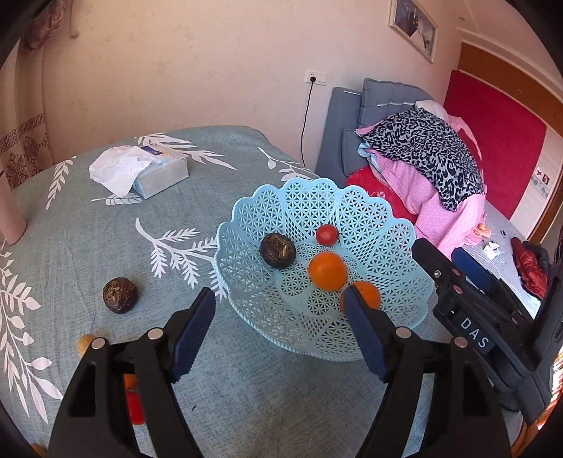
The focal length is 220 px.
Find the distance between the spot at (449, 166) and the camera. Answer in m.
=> about 0.838 m
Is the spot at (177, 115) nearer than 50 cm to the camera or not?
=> no
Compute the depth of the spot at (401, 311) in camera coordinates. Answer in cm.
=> about 17.2 cm
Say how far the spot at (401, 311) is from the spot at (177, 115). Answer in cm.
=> about 112.9 cm
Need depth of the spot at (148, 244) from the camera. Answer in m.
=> about 0.232 m
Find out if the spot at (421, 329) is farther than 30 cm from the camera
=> no
